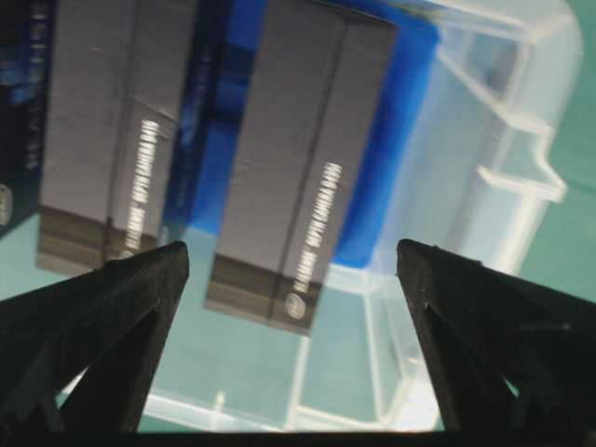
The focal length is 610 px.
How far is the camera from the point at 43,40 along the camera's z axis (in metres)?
0.291

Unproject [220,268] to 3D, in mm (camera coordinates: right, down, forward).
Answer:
(-34, 17, 274)

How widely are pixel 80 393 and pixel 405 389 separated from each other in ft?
0.479

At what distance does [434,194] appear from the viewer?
27.7cm

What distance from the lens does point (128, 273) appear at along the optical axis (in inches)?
4.84

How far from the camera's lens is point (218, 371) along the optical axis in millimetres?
287

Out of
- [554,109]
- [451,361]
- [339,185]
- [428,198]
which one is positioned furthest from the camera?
[428,198]

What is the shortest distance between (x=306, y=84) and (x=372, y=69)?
27 mm

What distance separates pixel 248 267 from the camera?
0.895 feet

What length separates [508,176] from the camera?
20.0 cm

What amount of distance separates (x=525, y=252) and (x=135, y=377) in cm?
31.1

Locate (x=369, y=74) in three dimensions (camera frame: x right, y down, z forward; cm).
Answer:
(3.0, -6.2, 24.0)

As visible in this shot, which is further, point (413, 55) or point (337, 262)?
point (337, 262)

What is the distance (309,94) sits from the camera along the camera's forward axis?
0.245 metres

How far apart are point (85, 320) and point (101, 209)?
17.9cm

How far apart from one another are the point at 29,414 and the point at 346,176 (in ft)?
0.613

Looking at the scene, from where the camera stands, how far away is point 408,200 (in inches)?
12.62

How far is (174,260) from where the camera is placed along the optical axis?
0.154 metres

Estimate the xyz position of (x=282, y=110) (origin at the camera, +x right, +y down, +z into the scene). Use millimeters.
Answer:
(-5, -50, 248)

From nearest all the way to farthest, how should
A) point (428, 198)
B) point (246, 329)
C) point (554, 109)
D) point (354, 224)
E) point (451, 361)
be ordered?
point (451, 361)
point (554, 109)
point (428, 198)
point (246, 329)
point (354, 224)

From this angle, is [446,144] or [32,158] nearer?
[446,144]

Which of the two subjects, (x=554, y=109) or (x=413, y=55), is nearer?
(x=554, y=109)

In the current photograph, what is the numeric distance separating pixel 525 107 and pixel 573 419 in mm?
133
